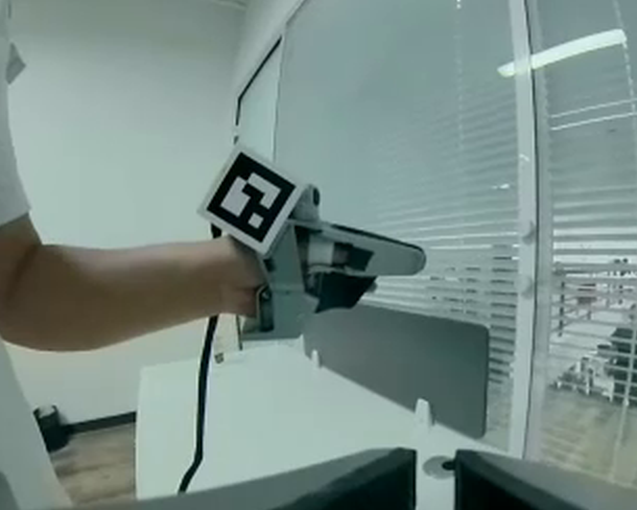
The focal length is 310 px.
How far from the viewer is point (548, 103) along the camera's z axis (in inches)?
16.32

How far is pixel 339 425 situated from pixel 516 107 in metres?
0.736

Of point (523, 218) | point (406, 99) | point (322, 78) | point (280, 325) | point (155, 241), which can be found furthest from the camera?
point (155, 241)

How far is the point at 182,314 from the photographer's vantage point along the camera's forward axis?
287 mm

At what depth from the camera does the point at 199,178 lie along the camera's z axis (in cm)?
248.2

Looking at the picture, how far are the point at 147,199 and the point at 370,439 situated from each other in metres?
2.332

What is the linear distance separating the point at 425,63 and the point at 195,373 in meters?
1.179

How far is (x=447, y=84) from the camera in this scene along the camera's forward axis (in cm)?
60.6

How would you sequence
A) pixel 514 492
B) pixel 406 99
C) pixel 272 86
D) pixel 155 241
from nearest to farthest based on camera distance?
1. pixel 514 492
2. pixel 406 99
3. pixel 272 86
4. pixel 155 241

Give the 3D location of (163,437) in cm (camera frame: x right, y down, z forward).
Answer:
(-37.8, 39.5, 67.3)

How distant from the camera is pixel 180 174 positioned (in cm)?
243.2

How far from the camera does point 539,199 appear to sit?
1.378 ft

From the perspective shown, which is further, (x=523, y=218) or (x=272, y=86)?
(x=272, y=86)

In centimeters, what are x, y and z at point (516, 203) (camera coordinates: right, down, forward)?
(32.5, -9.6, 46.0)

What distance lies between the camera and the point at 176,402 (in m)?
0.873

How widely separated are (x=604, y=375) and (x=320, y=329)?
84.7 cm

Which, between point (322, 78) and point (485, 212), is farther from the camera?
point (322, 78)

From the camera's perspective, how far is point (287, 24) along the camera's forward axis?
5.071 ft

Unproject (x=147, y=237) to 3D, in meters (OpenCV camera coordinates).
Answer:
(-1.227, -0.140, 2.320)

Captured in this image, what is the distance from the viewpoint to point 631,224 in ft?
0.968

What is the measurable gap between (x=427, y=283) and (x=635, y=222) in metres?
0.426

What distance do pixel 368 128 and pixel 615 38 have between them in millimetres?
630

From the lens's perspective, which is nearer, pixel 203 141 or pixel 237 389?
pixel 237 389
